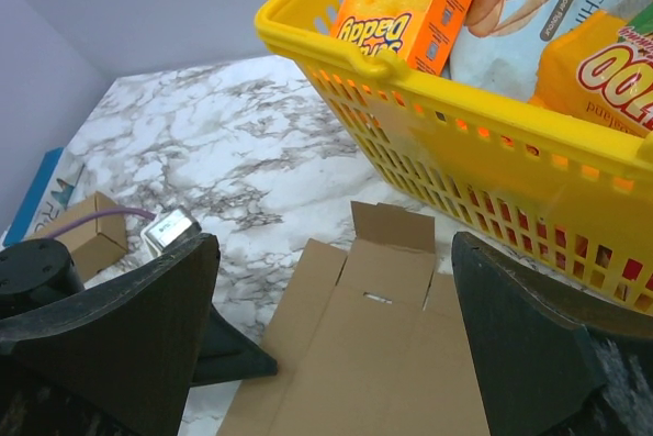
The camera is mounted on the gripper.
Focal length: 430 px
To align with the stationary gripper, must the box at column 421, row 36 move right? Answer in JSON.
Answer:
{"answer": false}
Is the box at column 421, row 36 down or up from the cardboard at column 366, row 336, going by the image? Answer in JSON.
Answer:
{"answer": "up"}
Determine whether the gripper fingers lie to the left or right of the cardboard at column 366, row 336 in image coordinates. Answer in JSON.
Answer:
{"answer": "left"}
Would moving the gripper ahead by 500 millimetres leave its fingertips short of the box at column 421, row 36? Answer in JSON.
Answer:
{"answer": false}
